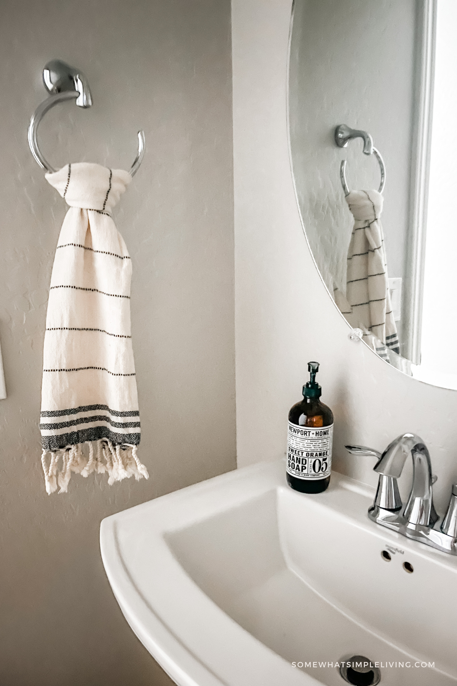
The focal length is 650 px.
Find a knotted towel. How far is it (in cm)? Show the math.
Location: (89, 338)
Edges: (86, 475), (89, 165)
Span in the image = √((89 − 86)² + (475 − 165)²) = 310 px
Actual span ≈ 45.5 cm
Depth = focal length × actual span / span in the image = 650 × 45.5 / 310 = 95.4 cm
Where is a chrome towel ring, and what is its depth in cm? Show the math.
Location: (61, 92)
Edges: (43, 69), (131, 175)
Span in the image = √((131 − 43)² + (175 − 69)²) = 138 px
Actual span ≈ 19.8 cm
Depth = focal length × actual span / span in the image = 650 × 19.8 / 138 = 93.3 cm
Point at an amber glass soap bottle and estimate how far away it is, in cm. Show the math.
Location: (310, 440)
Edges: (307, 492), (313, 362)
Span in the image = √((313 − 307)² + (492 − 362)²) = 130 px
Actual span ≈ 19.1 cm
Depth = focal length × actual span / span in the image = 650 × 19.1 / 130 = 95.5 cm
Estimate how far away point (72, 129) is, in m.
0.979
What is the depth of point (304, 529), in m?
0.936
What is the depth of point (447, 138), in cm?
83.9
